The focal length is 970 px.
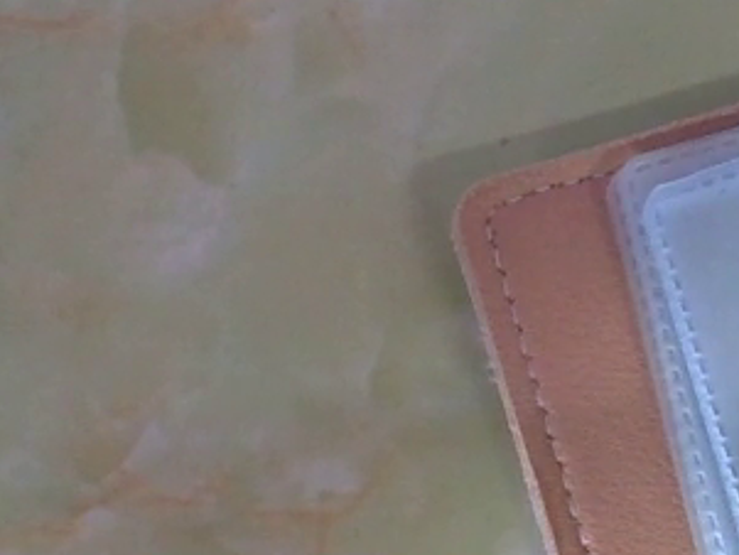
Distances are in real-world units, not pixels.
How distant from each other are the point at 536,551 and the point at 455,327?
0.026 metres

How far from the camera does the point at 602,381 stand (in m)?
0.104

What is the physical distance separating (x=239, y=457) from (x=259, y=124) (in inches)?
1.50

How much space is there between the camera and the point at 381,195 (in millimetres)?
110

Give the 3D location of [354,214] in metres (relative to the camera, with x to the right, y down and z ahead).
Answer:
(-0.002, -0.007, 0.110)

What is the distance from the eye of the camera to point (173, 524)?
108 millimetres

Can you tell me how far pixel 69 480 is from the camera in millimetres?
110

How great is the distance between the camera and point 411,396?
10.7 cm

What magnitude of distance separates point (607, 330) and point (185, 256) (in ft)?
0.157

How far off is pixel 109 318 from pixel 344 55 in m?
0.040

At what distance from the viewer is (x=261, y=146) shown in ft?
0.365

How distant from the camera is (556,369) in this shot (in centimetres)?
10.5

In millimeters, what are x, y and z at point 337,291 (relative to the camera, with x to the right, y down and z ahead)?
(-4, 2, 109)

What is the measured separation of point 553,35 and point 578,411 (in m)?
0.042

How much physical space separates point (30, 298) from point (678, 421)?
74 millimetres

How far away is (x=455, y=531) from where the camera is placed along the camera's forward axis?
4.14 inches

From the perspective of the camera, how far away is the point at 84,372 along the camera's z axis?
11.1cm

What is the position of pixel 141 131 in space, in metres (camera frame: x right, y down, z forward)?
(-0.026, -0.017, 0.113)
